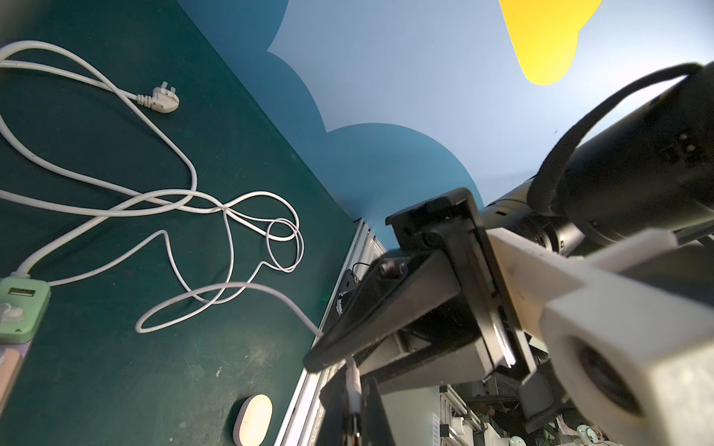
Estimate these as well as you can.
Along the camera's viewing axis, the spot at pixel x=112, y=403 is 254 mm out.
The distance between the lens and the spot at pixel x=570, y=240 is 160 mm.
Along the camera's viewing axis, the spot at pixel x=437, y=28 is 474 mm out.
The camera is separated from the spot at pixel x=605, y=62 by 446 mm.
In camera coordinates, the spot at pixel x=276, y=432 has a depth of 368 mm.
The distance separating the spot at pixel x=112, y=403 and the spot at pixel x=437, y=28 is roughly 706 mm.
